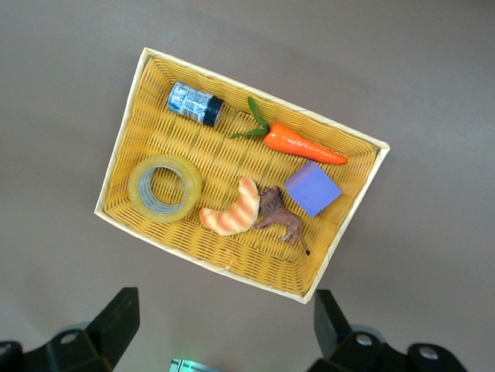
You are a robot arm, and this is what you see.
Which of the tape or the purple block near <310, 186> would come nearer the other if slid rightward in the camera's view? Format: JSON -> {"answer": "the tape"}
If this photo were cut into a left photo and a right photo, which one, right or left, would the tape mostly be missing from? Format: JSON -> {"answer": "right"}
